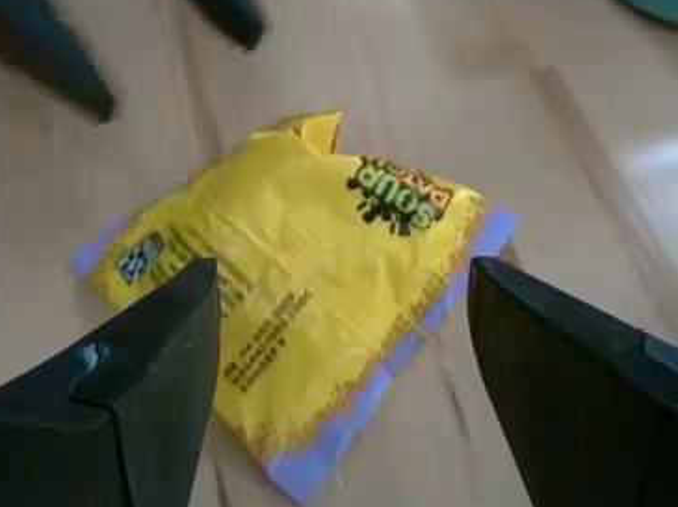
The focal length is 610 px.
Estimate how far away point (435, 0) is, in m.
0.216
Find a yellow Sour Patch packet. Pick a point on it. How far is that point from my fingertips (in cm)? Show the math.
Where the fingertips would meet: at (360, 292), depth ≈ 10.9 cm
Yellow Sour Patch packet: at (340, 236), depth ≈ 13.4 cm
Ahead = object depth − fingertip depth = 13.4 − 10.9 = 2.5 cm
Right of the fingertips ≈ -0.2 cm
Down from the fingertips ≈ -0.8 cm
Straight-line distance = √(ahead² + right² + down²) = √(2.5² + (-0.2)² + (-0.8)²) = 2.6 cm
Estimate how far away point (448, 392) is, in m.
0.141
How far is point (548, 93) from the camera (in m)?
0.197
